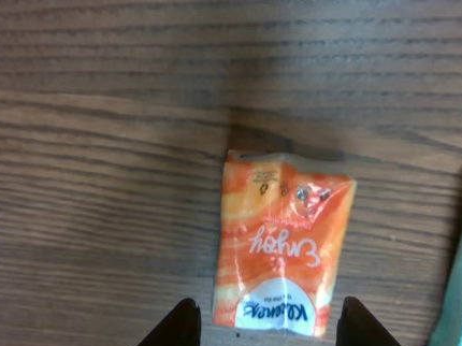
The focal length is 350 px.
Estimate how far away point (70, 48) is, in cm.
14.1
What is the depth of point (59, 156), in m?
0.155
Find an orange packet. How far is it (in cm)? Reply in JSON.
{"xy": [288, 199], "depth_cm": 13.1}
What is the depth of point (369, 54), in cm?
14.0
